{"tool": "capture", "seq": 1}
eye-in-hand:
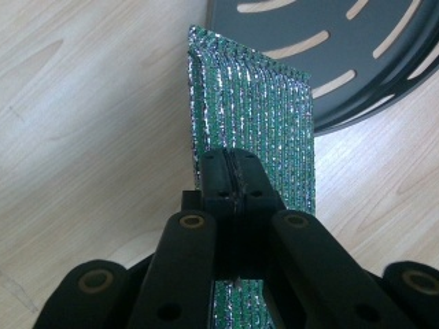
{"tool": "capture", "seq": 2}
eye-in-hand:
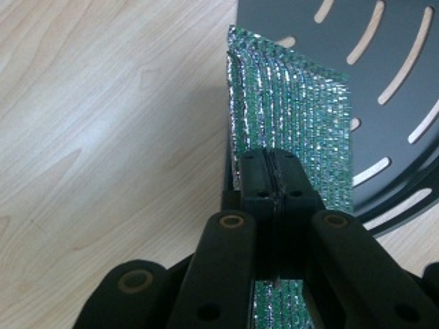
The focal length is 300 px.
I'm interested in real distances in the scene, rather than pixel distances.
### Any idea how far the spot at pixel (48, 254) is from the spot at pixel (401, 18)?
approximately 33 cm

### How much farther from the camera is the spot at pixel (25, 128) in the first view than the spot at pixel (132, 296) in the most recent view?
16 cm

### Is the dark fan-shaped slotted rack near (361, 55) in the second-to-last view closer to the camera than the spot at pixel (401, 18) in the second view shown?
no

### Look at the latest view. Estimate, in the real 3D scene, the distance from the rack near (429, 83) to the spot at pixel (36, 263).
approximately 34 cm

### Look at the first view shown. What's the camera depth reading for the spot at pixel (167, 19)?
approximately 23 cm

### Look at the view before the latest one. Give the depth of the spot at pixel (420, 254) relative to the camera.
approximately 28 cm

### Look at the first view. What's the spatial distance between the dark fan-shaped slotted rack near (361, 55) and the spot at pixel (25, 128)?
approximately 28 cm

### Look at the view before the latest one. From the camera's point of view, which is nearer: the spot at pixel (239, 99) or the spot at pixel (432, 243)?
the spot at pixel (239, 99)

